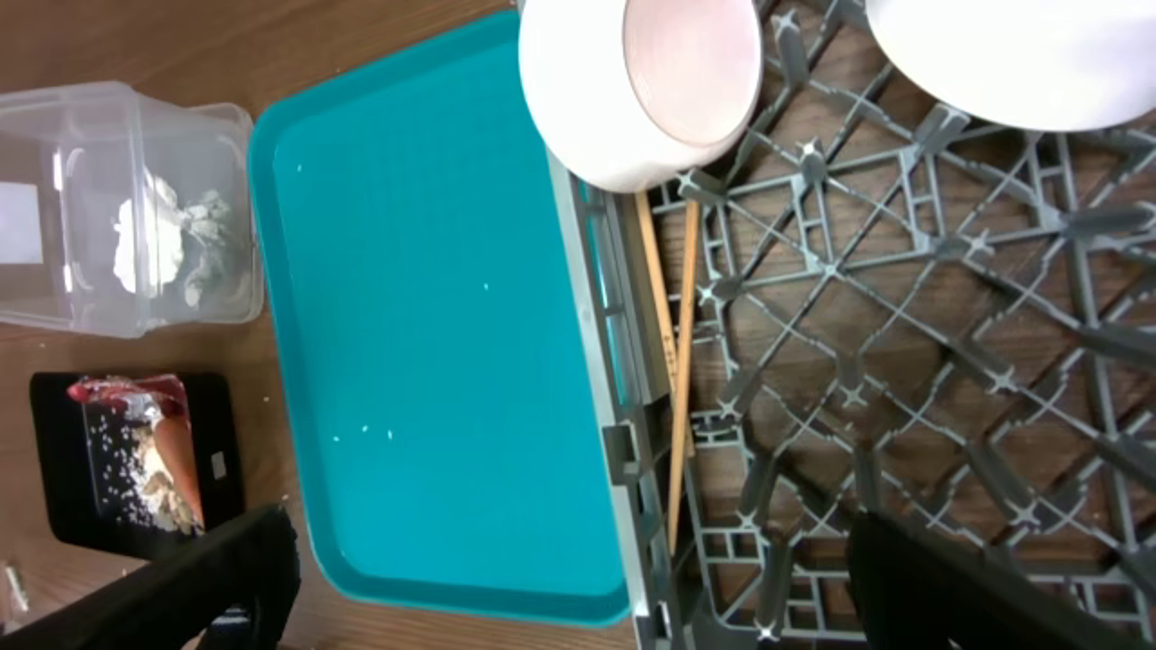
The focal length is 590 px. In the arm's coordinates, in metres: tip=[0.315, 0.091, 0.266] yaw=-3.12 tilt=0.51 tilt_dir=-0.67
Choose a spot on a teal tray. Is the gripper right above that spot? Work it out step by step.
Teal tray: at (456, 488)
Going straight down, the gripper lands at: (756, 335)
Gap right in the image ≈ -0.214 m
Gap up in the image ≈ -0.130 m
Image right, in the arm's axes = (cos(yaw), sin(yaw)) = (cos(-3.12), sin(-3.12)) = (-1.000, -0.022)
Image up, in the arm's axes = (-sin(yaw), cos(yaw)) = (0.022, -1.000)
Move = gap right * image right + gap up * image up = -0.214 * (-1.000, -0.022) + (-0.130) * (0.022, -1.000) = (0.211, 0.135) m
New position = tip + move = (0.315, 0.091) + (0.211, 0.135) = (0.526, 0.226) m
Length of the move = sqrt(0.211^2 + 0.135^2) = 0.250 m
Lined up (within 0.02 m)? 0.250 >= 0.02, so no
